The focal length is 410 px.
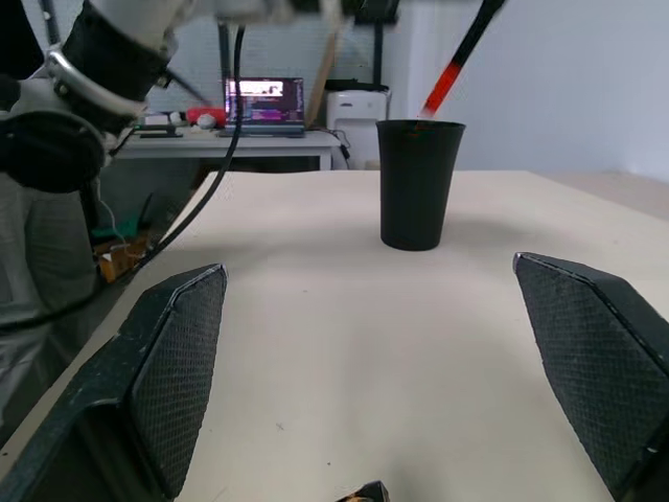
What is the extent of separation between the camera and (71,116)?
0.281 m

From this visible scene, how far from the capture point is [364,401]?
8.25 inches

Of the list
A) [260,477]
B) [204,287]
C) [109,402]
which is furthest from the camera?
[260,477]

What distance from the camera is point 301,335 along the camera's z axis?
0.263 meters

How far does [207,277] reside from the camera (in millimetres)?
88

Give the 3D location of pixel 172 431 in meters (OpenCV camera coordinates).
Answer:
(-0.026, 0.030, 0.066)

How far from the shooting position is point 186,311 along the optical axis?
74mm

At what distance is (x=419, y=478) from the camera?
0.550ft

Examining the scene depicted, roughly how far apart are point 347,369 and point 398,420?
0.045 metres

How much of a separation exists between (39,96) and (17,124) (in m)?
0.026

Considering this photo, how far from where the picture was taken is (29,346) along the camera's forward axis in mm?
979

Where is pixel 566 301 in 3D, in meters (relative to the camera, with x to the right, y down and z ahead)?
(0.046, 0.010, 0.081)

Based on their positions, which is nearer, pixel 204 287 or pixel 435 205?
pixel 204 287

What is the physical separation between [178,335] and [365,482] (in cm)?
13.2

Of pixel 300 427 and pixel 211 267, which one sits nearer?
pixel 211 267

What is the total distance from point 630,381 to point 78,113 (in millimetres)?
339

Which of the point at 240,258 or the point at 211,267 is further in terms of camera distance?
the point at 240,258

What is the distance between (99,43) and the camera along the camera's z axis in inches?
10.64

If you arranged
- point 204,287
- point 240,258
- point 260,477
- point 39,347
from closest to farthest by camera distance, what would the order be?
point 204,287 → point 260,477 → point 240,258 → point 39,347

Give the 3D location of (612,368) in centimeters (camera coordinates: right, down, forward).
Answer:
(4.6, 2.0, 6.7)

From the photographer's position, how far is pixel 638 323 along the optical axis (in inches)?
2.55

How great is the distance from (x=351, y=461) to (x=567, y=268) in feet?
0.437

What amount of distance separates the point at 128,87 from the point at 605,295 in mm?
319
